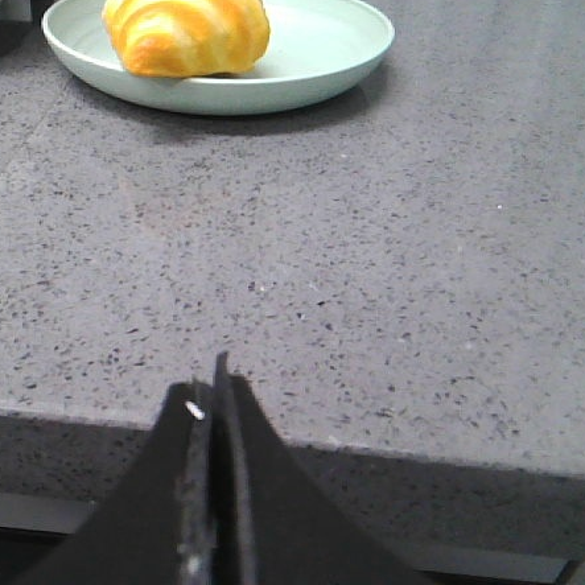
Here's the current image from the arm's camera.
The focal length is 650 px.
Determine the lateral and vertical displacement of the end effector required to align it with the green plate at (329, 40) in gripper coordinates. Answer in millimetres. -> right: 76 millimetres, up: 52 millimetres
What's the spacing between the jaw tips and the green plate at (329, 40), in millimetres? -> 339 millimetres
